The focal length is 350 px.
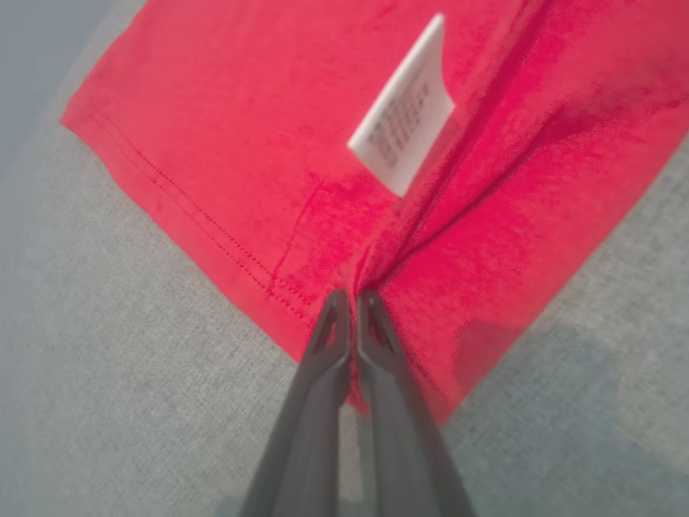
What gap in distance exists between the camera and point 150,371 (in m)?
0.147

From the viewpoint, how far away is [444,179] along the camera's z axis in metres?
0.105

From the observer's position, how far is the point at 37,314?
18.9 cm

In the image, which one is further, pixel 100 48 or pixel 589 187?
pixel 100 48

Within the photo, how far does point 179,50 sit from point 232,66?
4.3 cm

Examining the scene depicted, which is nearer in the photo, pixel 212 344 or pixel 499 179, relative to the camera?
pixel 499 179

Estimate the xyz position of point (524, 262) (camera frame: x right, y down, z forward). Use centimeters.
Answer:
(5.1, 0.1, 9.9)

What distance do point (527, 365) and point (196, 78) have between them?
0.578 feet

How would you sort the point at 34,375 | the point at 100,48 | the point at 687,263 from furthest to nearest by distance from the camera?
the point at 100,48
the point at 34,375
the point at 687,263

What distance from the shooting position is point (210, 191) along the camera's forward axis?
0.473 ft

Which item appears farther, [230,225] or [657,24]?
[230,225]

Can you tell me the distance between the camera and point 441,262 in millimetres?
106

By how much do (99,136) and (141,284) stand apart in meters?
0.095

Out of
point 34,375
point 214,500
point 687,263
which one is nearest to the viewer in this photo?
point 687,263

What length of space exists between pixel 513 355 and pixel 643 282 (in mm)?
40

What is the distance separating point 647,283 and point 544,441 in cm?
5.1

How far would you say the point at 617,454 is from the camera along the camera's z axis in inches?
3.50

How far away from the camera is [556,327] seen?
9.7 centimetres

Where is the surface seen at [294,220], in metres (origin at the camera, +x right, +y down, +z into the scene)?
(-0.018, -0.014, 0.126)

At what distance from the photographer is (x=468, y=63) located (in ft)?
0.351

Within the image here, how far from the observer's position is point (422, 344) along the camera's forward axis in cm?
10.5

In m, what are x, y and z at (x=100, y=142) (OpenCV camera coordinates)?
(-0.131, -0.062, 0.190)

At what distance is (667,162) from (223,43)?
0.175 m
